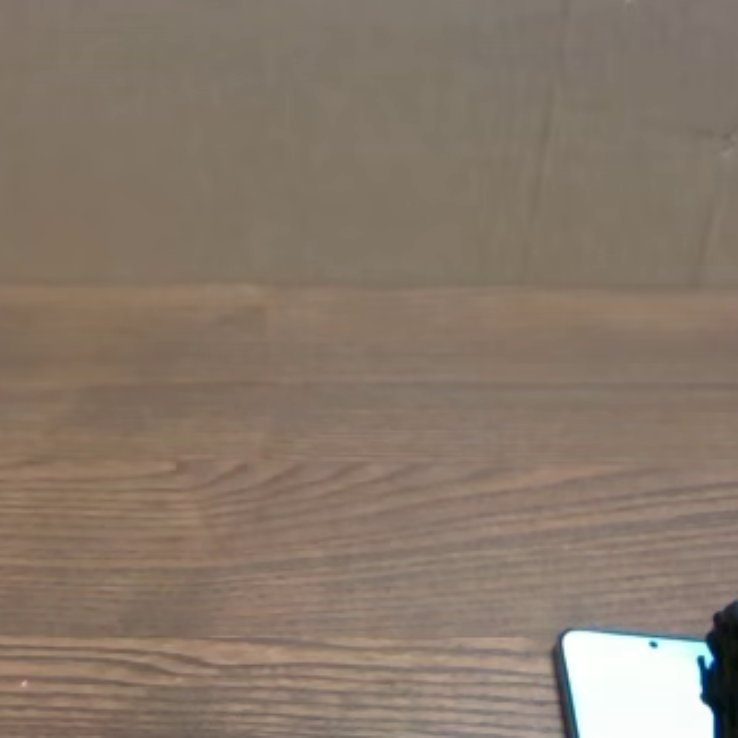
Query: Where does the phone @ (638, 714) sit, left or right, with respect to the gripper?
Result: Right for the phone @ (638, 714).
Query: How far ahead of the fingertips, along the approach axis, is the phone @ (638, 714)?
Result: 11.1 centimetres or so.
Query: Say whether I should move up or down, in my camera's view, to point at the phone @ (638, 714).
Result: Go down.
